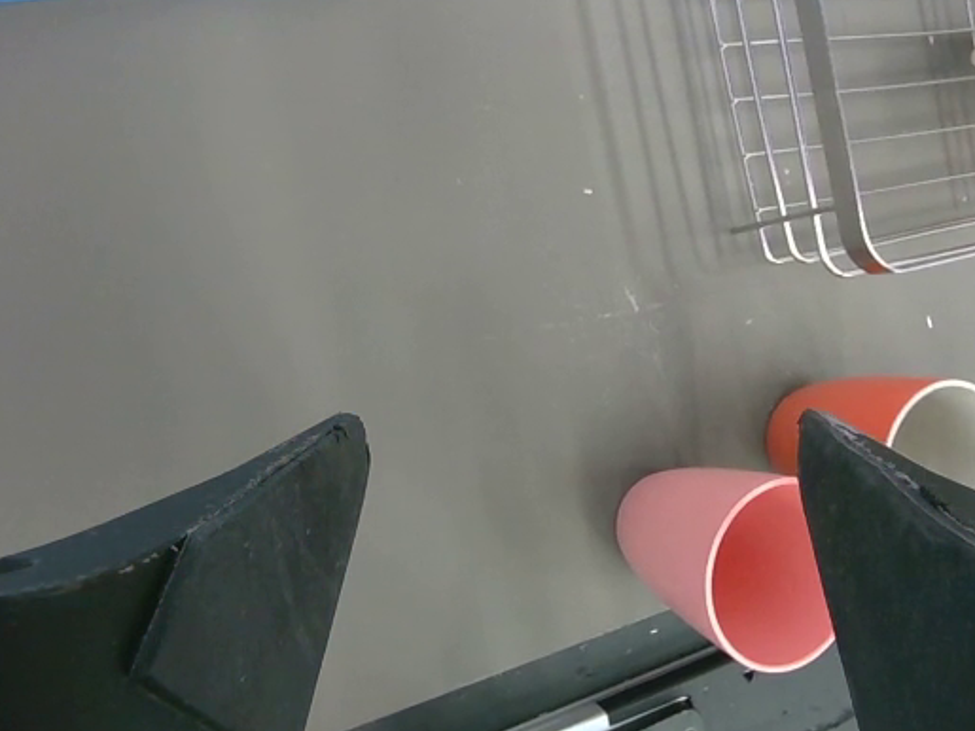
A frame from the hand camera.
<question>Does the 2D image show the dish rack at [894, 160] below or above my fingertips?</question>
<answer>above</answer>
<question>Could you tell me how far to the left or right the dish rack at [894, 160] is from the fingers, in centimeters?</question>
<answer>right: 20 centimeters</answer>
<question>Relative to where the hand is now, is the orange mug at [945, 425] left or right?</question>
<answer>right</answer>
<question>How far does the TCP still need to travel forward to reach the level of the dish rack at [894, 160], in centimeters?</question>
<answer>31 centimeters</answer>
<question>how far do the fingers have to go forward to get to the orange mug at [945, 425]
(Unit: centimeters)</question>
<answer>13 centimeters</answer>
